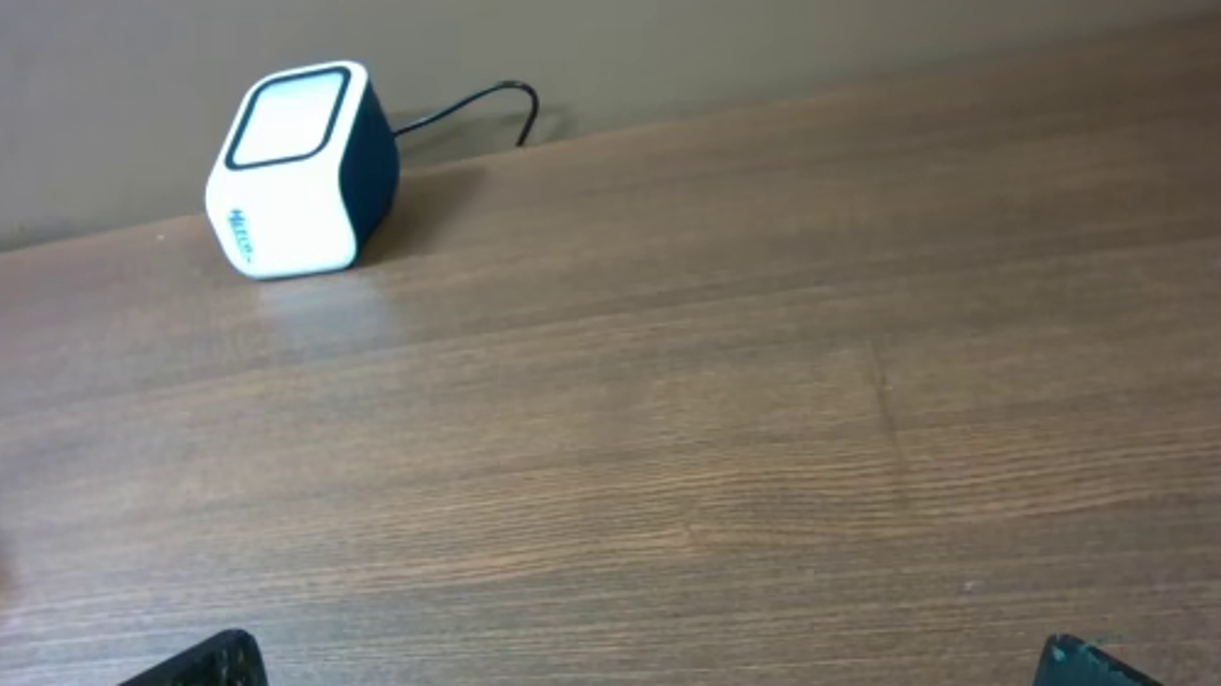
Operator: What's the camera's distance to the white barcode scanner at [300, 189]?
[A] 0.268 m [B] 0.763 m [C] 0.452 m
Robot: C
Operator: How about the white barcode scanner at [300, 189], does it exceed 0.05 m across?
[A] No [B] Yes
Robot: B
